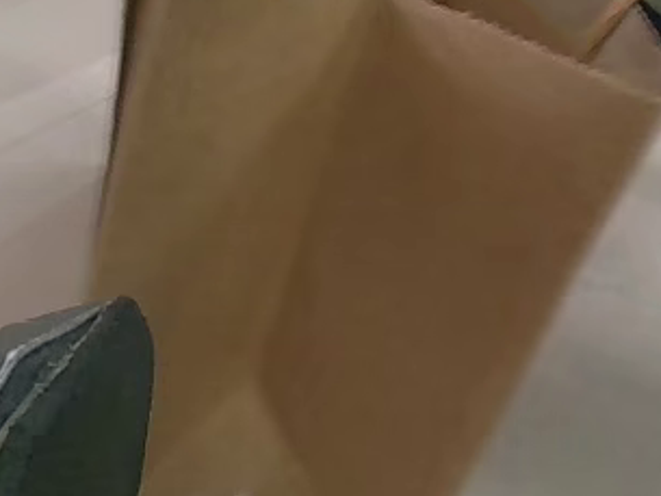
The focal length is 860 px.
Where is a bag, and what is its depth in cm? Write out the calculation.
Position in the image: (376, 154)
Edges: (110, 159), (518, 380)
Size in pixels = √((518 − 110)² + (380 − 159)²) = 464 px
Physical size ≈ 8.6 cm
Distance from the camera = focal length × physical size ÷ size in pixels = 860 × 8.6 ÷ 464 = 15.9 cm
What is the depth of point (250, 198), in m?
0.171
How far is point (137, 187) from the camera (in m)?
0.150
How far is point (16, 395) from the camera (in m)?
0.069
